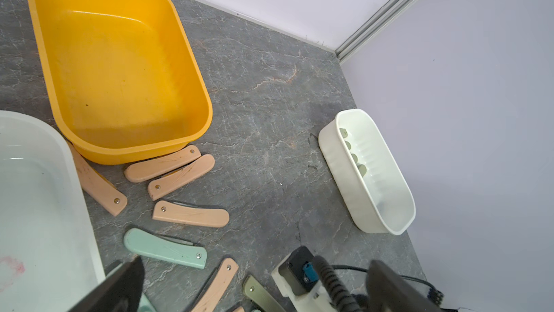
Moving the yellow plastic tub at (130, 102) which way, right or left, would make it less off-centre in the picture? right
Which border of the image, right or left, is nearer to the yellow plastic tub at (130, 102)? left
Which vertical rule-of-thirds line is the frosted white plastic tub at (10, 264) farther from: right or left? right
